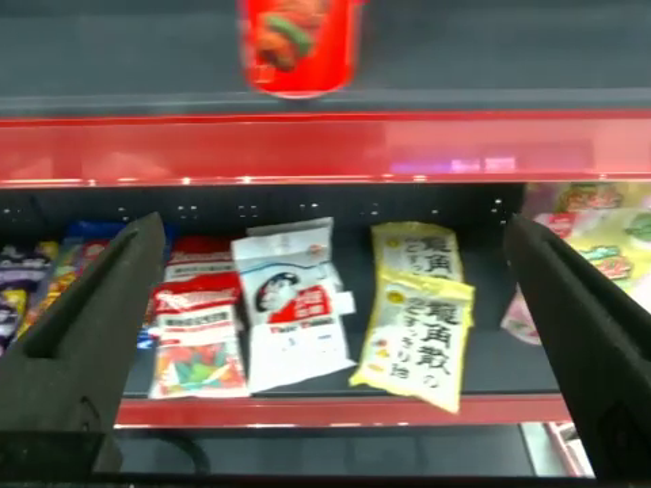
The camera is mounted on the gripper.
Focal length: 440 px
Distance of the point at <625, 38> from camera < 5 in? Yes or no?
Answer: No.
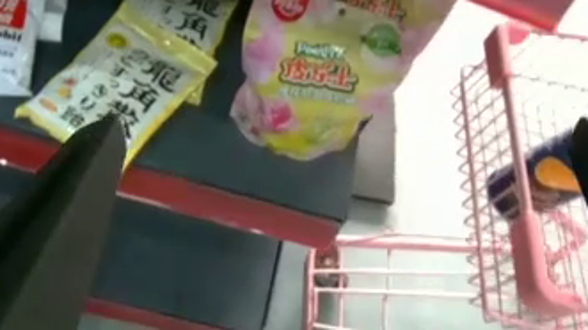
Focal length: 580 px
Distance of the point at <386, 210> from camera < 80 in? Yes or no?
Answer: Yes.
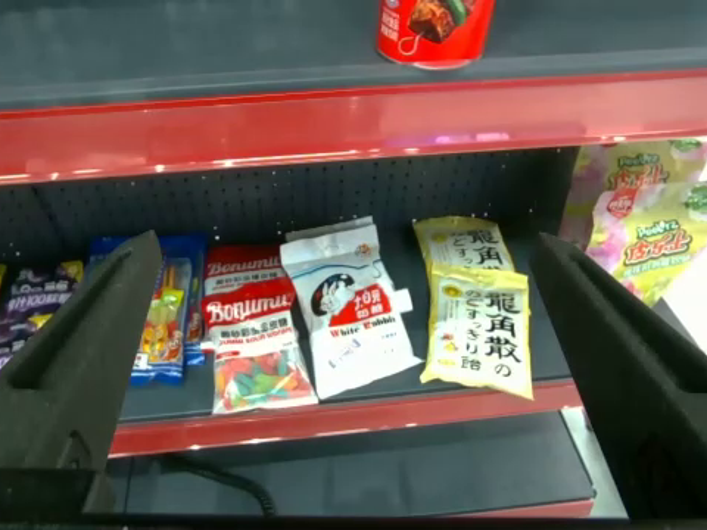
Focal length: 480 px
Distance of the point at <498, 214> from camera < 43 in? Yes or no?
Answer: Yes.
